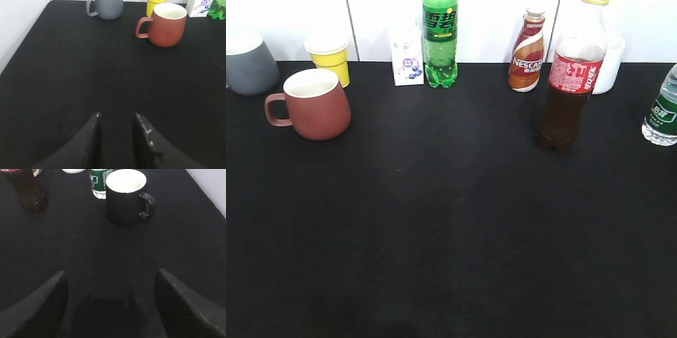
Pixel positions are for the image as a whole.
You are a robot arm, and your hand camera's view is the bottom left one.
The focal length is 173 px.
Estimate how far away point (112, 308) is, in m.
0.25
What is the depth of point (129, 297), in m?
0.26
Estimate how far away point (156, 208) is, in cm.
35.9
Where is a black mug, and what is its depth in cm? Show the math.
Pixel: (127, 196)
Edge pixels: (106, 197), (153, 197)
Size in the image = 153 - 106 = 47 px
True size ≈ 8.3 cm
Distance from the camera = focal length * true size / size in the image = 173 * 8.3 / 47 = 30.6 cm
